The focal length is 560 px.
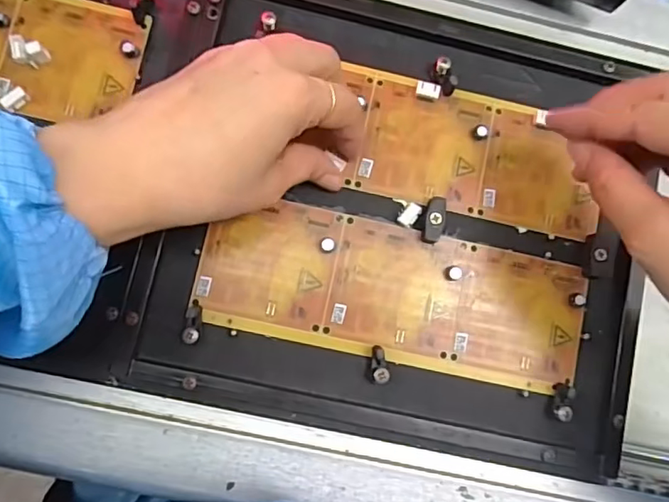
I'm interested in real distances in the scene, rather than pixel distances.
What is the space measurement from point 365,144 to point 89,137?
148 mm

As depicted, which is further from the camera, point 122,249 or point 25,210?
point 122,249

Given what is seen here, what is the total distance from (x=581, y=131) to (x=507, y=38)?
107mm

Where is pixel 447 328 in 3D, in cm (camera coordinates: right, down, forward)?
(6.2, 4.3, 30.5)

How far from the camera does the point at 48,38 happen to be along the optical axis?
1.004 ft

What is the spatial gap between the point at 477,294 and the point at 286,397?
0.118 m

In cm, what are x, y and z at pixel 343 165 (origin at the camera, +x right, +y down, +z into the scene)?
(0.5, -4.7, 30.4)

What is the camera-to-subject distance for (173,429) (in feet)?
0.938

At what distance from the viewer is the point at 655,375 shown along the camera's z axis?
0.418 meters

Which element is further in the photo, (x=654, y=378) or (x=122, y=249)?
(x=654, y=378)

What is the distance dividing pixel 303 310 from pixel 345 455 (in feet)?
0.258

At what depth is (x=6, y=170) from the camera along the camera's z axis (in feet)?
0.573

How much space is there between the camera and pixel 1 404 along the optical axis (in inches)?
11.23

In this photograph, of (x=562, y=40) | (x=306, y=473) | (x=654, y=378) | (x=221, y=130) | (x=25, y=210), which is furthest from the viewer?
(x=654, y=378)

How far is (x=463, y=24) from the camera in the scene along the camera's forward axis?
0.318 m

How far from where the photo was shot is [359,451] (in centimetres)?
29.4

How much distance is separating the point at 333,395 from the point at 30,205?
0.591ft

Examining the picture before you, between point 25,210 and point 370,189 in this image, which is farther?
point 370,189

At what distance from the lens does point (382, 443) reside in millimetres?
296

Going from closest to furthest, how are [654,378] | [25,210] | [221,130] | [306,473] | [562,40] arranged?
[25,210], [221,130], [306,473], [562,40], [654,378]

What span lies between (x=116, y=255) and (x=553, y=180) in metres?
0.244

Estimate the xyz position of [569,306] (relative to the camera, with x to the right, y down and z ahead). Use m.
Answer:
(0.132, 0.031, 0.309)
